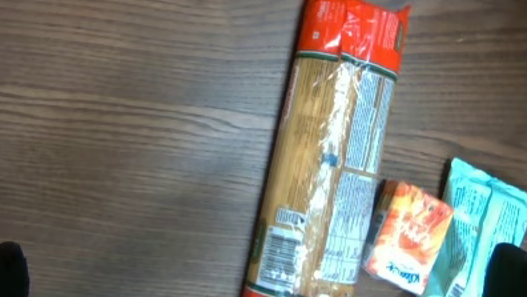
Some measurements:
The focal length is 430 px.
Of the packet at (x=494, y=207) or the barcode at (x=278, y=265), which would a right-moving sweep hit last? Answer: The packet
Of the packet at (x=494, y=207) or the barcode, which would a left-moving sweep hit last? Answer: The barcode
